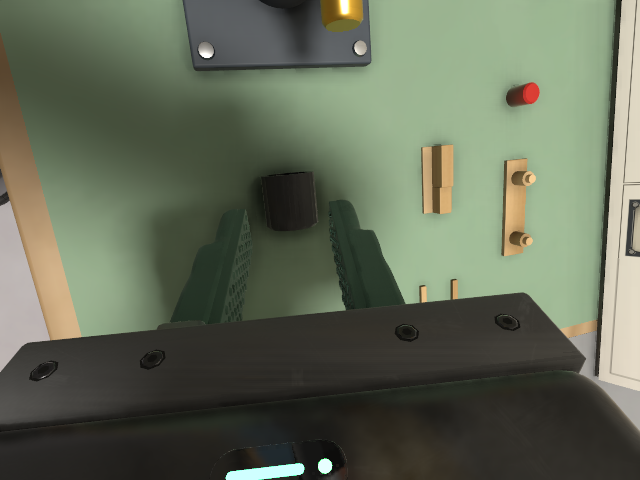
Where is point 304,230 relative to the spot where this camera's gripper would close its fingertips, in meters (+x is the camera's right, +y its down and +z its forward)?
(0.005, 0.002, 0.039)

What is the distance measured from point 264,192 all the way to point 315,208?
27 mm

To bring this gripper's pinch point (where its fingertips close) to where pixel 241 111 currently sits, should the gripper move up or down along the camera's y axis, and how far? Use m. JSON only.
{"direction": "up", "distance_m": 0.058}

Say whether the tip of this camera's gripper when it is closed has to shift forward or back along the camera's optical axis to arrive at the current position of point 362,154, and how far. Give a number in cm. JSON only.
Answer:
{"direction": "forward", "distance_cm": 3.9}

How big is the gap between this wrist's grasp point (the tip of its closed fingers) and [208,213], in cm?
5.1

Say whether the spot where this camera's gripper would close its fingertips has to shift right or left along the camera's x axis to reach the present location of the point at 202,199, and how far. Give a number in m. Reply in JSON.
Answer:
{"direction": "left", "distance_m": 0.047}

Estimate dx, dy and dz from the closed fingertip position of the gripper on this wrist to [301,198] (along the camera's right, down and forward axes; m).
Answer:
(0.005, -0.013, 0.008)

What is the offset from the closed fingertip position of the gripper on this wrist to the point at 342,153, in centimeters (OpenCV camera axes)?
(2.7, -4.1, 3.6)

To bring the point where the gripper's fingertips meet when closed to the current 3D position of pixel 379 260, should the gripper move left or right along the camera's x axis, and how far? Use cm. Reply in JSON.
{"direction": "right", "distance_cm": 3.3}

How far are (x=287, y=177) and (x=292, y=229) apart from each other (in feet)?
0.083

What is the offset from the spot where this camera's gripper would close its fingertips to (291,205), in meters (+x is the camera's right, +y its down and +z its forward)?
(0.000, -0.009, 0.007)

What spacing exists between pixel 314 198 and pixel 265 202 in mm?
25

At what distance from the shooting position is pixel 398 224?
0.217 meters

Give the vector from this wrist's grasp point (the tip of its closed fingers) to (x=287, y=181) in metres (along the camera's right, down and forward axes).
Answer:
(-0.001, -0.020, 0.004)

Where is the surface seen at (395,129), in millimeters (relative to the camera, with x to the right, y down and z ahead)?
(44, -64, 205)

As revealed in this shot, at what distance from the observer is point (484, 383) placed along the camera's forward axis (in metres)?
0.060

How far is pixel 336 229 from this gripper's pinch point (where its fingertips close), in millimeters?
34

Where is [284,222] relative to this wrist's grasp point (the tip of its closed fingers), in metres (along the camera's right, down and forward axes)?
(-0.003, -0.001, 0.009)

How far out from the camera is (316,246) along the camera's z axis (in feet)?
0.675

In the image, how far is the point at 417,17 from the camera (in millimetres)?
195
